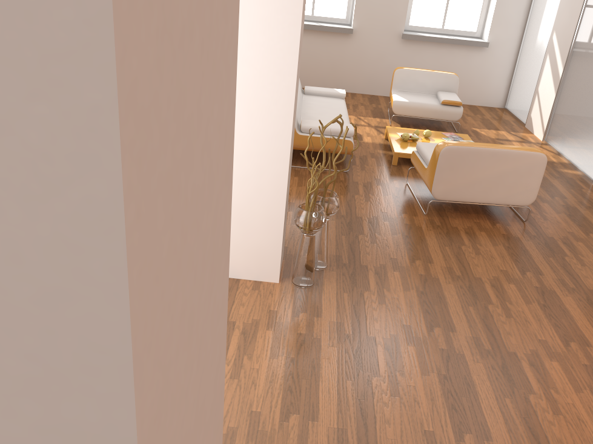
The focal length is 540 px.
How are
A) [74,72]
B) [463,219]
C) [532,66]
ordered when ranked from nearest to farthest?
[74,72] → [463,219] → [532,66]

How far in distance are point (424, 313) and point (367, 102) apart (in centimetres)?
553

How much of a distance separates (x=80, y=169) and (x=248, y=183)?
9.25 ft

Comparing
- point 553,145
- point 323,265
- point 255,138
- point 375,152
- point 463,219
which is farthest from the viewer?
point 553,145

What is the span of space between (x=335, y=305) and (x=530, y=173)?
223cm

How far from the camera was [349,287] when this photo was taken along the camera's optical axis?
3510 mm

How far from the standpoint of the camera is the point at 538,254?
4.16m

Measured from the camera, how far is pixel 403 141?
603 cm

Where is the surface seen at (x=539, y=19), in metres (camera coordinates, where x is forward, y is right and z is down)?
(7.71, 3.50, -2.93)

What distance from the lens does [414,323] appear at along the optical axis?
10.5 feet

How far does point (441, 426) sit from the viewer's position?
2.50 meters

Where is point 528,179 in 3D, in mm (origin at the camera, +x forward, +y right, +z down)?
(4466, 1932, -356)

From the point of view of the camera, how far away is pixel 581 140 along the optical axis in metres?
6.14

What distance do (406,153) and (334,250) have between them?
2.16 m

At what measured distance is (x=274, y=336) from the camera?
9.82 feet

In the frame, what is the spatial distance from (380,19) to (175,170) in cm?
848

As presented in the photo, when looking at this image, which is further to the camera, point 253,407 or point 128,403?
point 253,407

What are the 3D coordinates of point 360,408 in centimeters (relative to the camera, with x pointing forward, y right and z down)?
(256, 31, 89)

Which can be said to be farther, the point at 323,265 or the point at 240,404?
the point at 323,265

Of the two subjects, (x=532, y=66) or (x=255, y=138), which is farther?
(x=532, y=66)

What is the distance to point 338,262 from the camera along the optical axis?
379 centimetres

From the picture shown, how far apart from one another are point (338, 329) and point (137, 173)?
2.79 metres

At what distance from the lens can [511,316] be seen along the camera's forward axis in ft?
11.1
